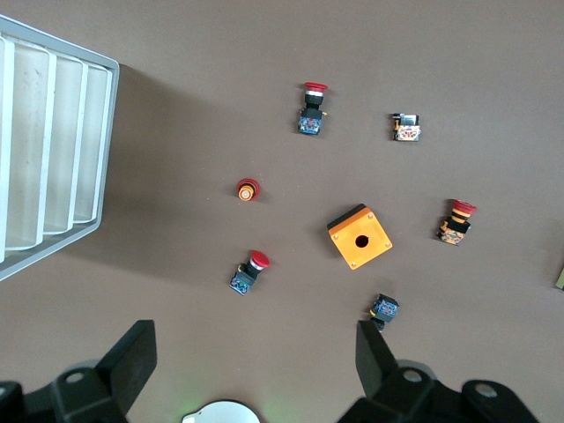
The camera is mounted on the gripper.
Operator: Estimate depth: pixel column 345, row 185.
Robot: 0.596 meters
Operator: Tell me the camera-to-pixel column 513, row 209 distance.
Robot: 0.608 meters
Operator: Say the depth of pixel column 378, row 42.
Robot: 0.538 meters
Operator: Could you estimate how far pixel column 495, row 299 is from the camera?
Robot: 0.654 meters
